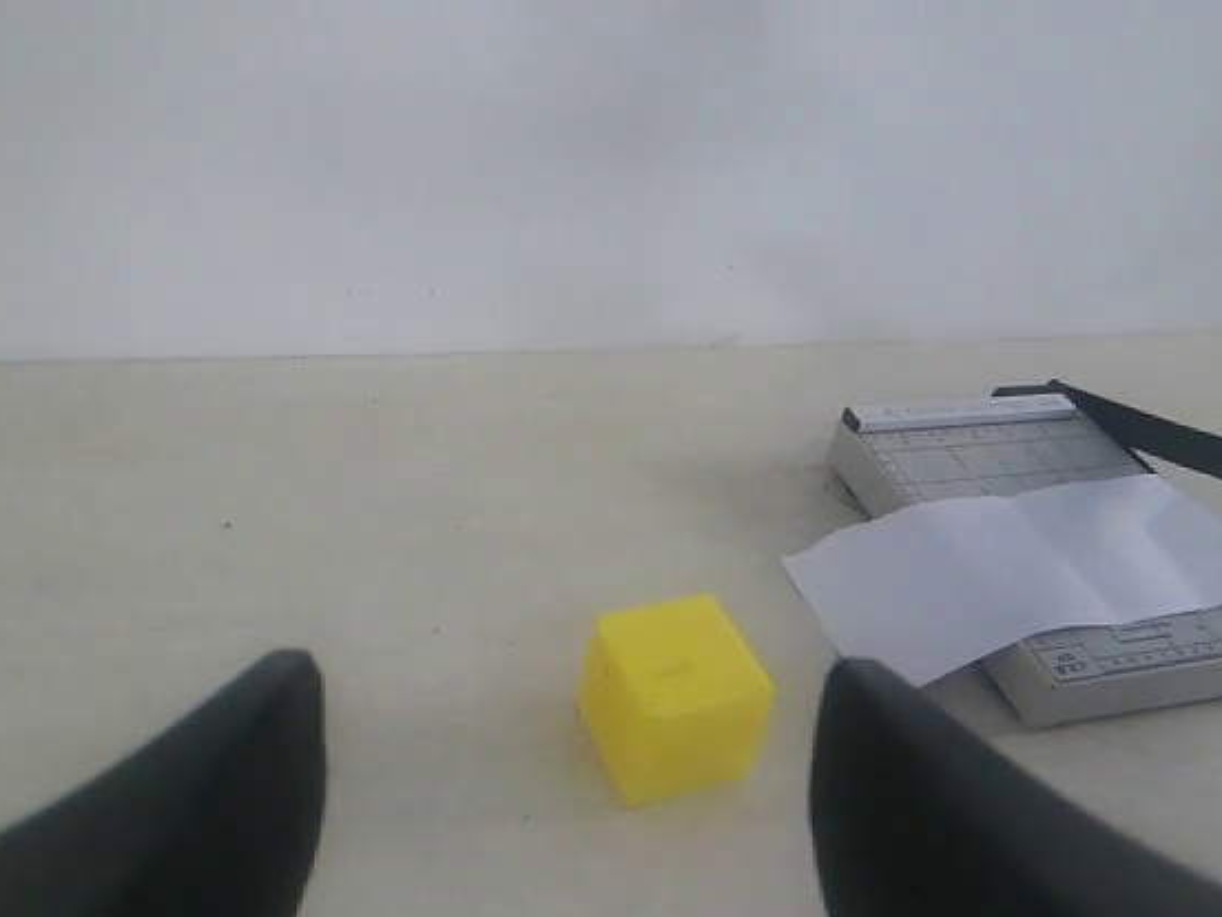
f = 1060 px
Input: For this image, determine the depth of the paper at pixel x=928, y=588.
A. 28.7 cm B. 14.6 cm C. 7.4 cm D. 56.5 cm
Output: D. 56.5 cm
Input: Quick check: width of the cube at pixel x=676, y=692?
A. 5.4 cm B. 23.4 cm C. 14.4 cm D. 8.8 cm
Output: D. 8.8 cm
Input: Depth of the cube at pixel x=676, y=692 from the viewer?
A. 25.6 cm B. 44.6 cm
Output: B. 44.6 cm
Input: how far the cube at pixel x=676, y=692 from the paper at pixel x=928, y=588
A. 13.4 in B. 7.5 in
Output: B. 7.5 in
